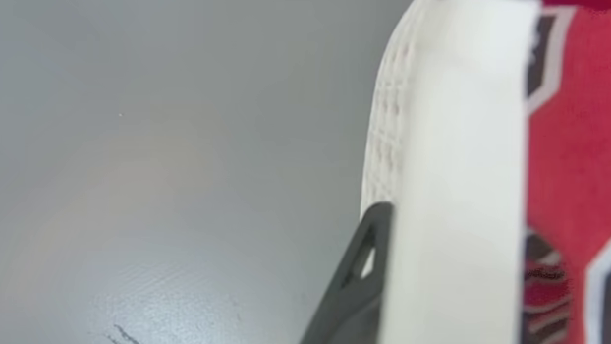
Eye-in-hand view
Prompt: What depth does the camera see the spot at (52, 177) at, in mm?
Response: Roughly 190 mm.

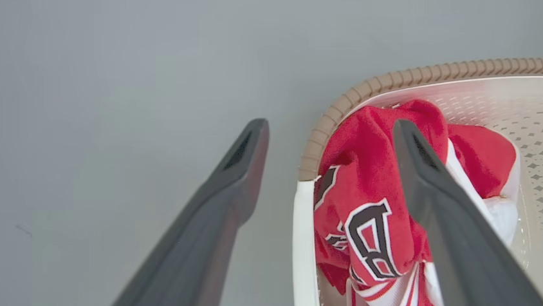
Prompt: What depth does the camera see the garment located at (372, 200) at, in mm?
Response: Roughly 154 mm.

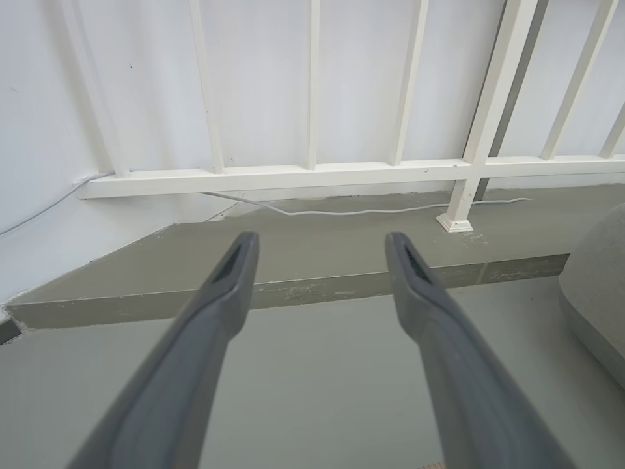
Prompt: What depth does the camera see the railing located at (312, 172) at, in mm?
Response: Roughly 677 mm.

